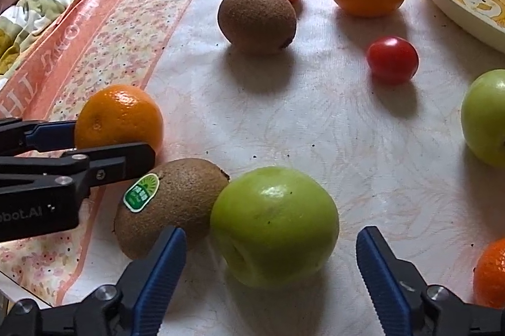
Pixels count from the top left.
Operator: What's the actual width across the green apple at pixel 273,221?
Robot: 5 cm
